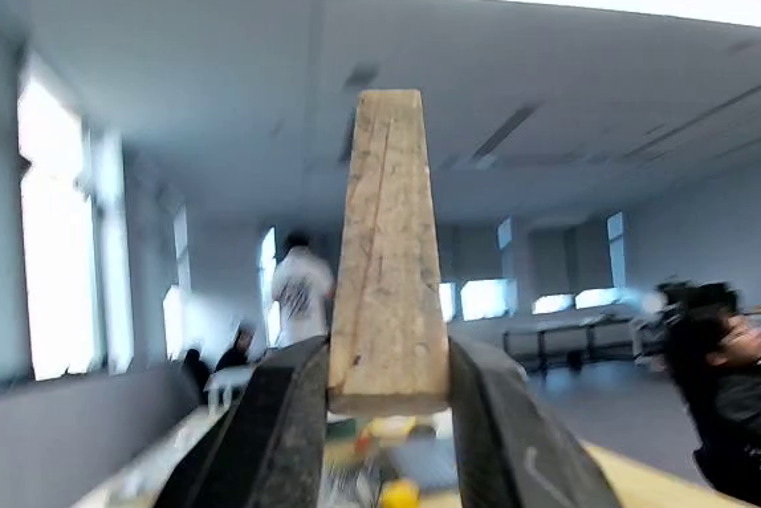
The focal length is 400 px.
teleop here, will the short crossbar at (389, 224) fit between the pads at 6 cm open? Yes
